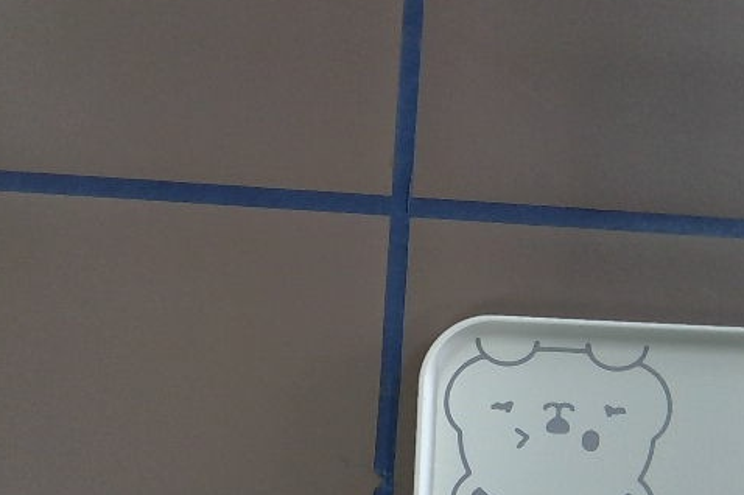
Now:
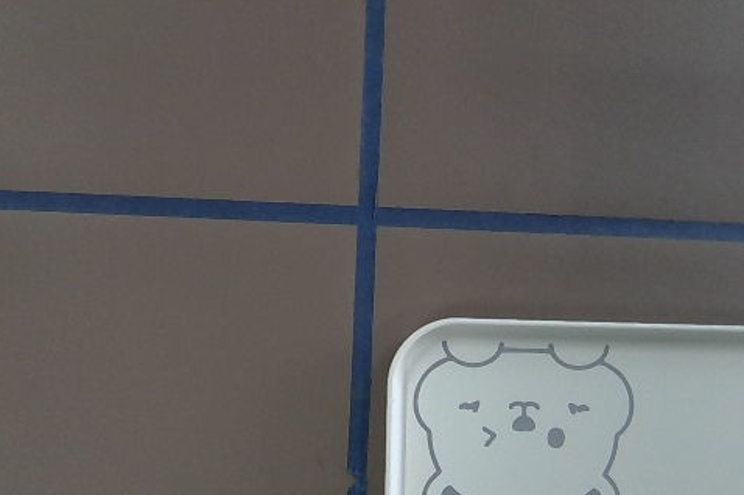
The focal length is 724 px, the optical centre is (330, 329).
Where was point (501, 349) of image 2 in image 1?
[537, 348]
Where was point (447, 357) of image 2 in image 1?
[480, 355]
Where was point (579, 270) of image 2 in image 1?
[620, 267]
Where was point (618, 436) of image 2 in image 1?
[655, 440]
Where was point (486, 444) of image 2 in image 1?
[518, 446]
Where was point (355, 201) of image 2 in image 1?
[389, 191]
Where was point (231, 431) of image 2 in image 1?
[255, 427]
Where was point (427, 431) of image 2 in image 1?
[458, 431]
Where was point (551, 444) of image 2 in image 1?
[586, 447]
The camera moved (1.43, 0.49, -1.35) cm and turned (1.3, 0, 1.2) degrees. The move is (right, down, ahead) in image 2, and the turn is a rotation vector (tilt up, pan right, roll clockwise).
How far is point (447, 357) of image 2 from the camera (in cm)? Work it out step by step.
In image 1: (480, 355)
Lens distortion: small
With the camera's turn undone = (480, 355) rotated by (-1.3, 0, -1.2) degrees = (481, 368)
Parallax in x = 481 - 447 = 34 px
Pixels from centre = 481 - 330 = 151 px
Depth = (focal length * move right - pixels from centre * move ahead) / parallax = (724 * 1.43 - 151 * (-1.35)) / 34 = (1035.32 - (-203.85)) / 34 = 1239.17 / 34 = 36.4 cm
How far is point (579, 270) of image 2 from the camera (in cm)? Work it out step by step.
In image 1: (620, 267)
Lens distortion: small
With the camera's turn undone = (620, 267) rotated by (-1.3, 0, -1.2) degrees = (618, 277)
Parallax in x = 618 - 579 = 39 px
Pixels from centre = 618 - 330 = 288 px
Depth = (focal length * move right - pixels from centre * move ahead) / parallax = (724 * 1.43 - 288 * (-1.35)) / 39 = (1035.32 - (-388.8)) / 39 = 1424.12 / 39 = 36.5 cm
